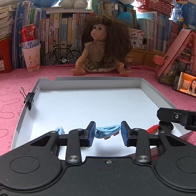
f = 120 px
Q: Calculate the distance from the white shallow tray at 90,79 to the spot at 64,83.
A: about 70 mm
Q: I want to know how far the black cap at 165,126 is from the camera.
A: about 203 mm
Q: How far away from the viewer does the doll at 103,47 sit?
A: about 402 mm
